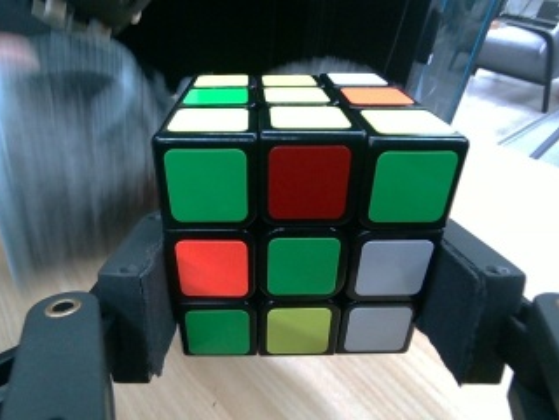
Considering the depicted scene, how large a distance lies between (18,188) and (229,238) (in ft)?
0.231

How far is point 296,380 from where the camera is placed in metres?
0.203

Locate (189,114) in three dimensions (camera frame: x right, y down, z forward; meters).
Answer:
(-0.018, -0.019, 0.077)

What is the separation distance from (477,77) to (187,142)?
3739 mm

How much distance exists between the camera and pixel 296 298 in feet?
0.282

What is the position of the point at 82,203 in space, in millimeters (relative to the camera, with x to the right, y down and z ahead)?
(-63, -2, 118)

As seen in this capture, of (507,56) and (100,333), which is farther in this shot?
(507,56)

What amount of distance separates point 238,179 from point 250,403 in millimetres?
157

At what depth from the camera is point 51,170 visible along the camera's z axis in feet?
0.360

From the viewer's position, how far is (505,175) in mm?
430

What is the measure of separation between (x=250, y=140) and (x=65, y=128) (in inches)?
2.99

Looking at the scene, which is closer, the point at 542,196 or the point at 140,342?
the point at 140,342

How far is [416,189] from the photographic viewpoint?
0.075 m

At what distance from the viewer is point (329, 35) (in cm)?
141.2

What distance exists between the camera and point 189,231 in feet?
0.248

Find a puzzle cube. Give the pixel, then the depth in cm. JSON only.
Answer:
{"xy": [303, 237], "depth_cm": 7.8}

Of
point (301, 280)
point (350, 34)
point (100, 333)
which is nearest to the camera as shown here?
point (100, 333)

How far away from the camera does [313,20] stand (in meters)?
1.409
